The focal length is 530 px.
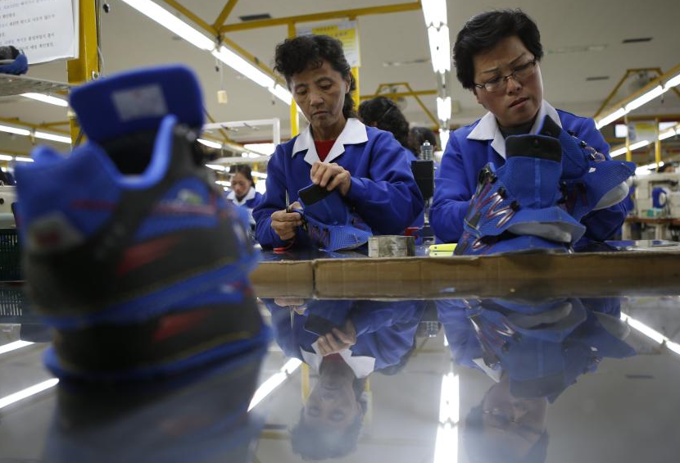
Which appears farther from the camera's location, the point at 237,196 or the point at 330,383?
the point at 237,196

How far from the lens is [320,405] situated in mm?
421

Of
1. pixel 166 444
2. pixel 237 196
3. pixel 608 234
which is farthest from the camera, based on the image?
pixel 237 196

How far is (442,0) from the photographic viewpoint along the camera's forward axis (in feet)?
14.8

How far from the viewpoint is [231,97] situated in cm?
1066

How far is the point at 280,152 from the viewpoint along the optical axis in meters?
2.05

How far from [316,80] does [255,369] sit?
1537 mm

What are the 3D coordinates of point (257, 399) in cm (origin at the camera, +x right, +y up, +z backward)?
(-6, -13, -41)

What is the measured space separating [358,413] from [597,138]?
51.2 inches

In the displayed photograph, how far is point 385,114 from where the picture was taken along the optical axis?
9.64 feet

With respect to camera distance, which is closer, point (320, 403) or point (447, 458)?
point (447, 458)

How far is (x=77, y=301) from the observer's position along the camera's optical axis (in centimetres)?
36

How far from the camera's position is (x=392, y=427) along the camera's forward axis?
0.37 metres

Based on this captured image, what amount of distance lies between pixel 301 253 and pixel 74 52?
0.93 m

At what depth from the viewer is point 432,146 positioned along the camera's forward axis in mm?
4119

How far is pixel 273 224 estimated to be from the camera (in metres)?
1.78

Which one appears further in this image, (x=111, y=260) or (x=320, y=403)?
(x=320, y=403)

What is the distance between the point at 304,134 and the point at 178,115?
62.6 inches

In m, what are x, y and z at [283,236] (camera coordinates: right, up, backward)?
(-0.19, -0.02, -1.82)

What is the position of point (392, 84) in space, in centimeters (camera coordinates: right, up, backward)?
(98, 274, -1010)

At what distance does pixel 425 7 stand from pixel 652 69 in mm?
7206

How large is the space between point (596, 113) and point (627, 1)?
6124 millimetres

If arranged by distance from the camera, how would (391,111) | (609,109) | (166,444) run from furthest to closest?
(609,109) → (391,111) → (166,444)
